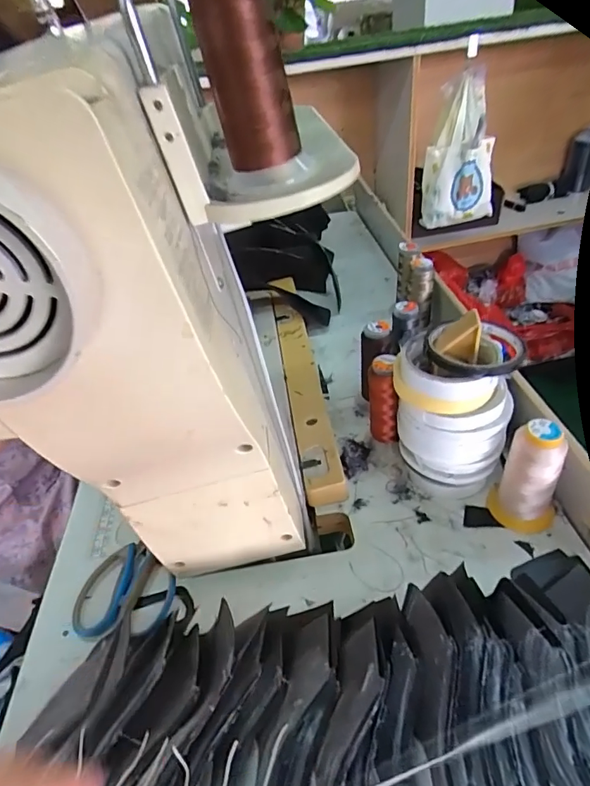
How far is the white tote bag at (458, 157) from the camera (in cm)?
126.7
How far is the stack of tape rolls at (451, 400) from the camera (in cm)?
47.9
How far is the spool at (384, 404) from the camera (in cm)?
54.0
